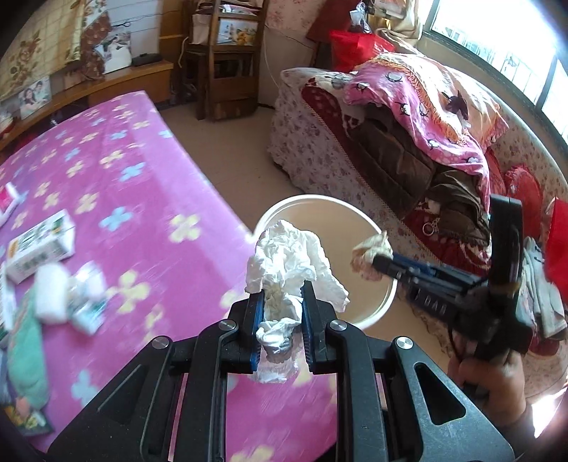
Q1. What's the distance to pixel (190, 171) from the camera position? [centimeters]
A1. 28.2

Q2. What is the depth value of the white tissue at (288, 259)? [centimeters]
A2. 12.6

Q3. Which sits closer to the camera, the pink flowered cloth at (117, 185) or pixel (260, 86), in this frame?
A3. pink flowered cloth at (117, 185)

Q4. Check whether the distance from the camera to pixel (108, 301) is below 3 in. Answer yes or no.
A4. No.

